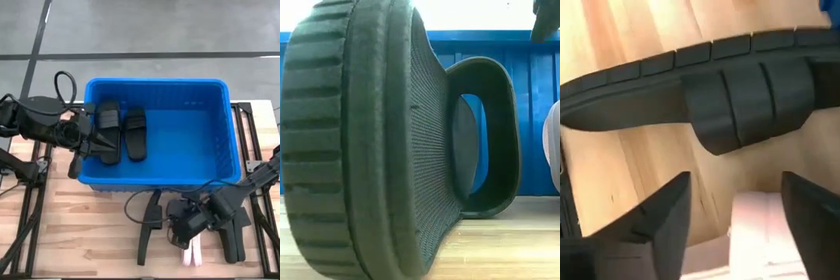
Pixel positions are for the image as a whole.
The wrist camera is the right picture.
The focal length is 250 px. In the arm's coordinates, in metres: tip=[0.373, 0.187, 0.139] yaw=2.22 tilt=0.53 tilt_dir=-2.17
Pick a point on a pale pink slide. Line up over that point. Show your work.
Pale pink slide: pixel (762, 222)
Where the gripper would land: (754, 177)
Error right in the picture ≈ 0.008 m
Error up in the picture ≈ -0.026 m
Picture right, in the arm's axes = (cos(yaw), sin(yaw)) = (cos(2.22), sin(2.22)) = (-0.605, 0.797)
Picture up, in the arm's axes = (-sin(yaw), cos(yaw)) = (-0.797, -0.605)
Move = error right × picture right + error up × picture up = 0.008 × (-0.605, 0.797) + (-0.026) × (-0.797, -0.605) = (0.016, 0.022) m
Target = tip + move = (0.373, 0.187) + (0.016, 0.022) = (0.389, 0.209) m
Length of the move = √(0.016² + 0.022²) = 0.027 m
Already lined up (within 0.02 m)? 0.027 ≥ 0.02, so no
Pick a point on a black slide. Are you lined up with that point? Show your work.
Black slide: pixel (727, 85)
Where the gripper would land: (754, 177)
Error right in the picture ≈ -0.012 m
Error up in the picture ≈ 0.057 m
Picture right, in the arm's axes = (cos(yaw), sin(yaw)) = (cos(2.22), sin(2.22)) = (-0.605, 0.797)
Picture up, in the arm's axes = (-sin(yaw), cos(yaw)) = (-0.797, -0.605)
Move = error right × picture right + error up × picture up = -0.012 × (-0.605, 0.797) + 0.057 × (-0.797, -0.605) = (-0.038, -0.044) m
Target = tip + move = (0.373, 0.187) + (-0.038, -0.044) = (0.335, 0.143) m
Length of the move = √((-0.038)² + (-0.044)²) = 0.058 m
Lined up (within 0.02 m)? 0.058 ≥ 0.02, so no
